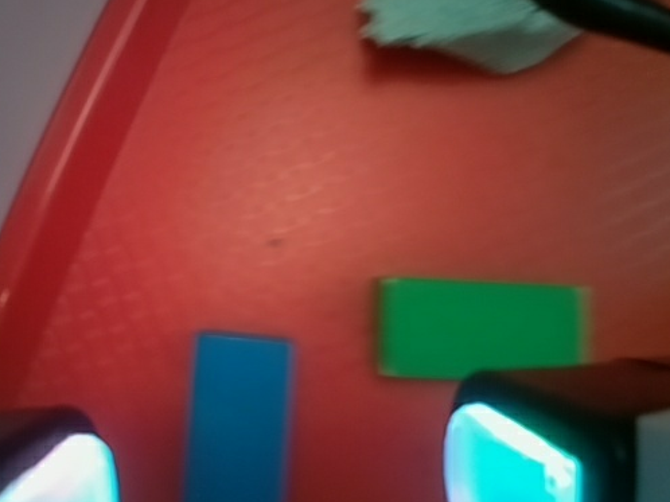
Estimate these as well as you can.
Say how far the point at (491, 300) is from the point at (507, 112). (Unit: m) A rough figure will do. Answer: approx. 0.07m
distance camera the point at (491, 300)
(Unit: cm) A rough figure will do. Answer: approx. 15cm
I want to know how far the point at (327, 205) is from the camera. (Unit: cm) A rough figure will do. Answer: approx. 16cm
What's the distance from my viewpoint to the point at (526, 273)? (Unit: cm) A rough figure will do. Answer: approx. 16cm
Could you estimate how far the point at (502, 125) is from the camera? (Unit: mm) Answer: approx. 166mm
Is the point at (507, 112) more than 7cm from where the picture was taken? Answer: yes
